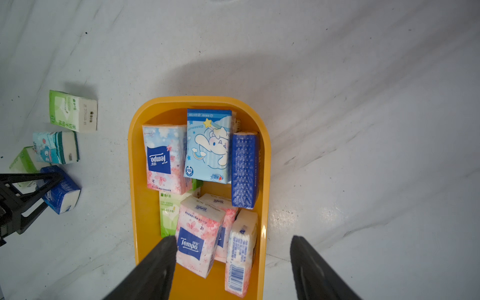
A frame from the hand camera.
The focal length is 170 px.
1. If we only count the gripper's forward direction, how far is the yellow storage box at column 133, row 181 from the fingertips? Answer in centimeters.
10.1
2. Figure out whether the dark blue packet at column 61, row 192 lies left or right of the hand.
left
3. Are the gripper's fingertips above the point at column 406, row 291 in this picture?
yes
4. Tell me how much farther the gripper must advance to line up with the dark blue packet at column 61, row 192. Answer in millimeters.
173
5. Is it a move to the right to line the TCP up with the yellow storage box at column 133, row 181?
no
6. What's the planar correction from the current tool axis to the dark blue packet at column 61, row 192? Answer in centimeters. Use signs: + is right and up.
[-31.3, -11.0]
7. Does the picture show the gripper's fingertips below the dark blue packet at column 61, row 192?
yes
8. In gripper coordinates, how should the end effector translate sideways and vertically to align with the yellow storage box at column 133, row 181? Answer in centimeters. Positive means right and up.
[-12.2, -3.4]
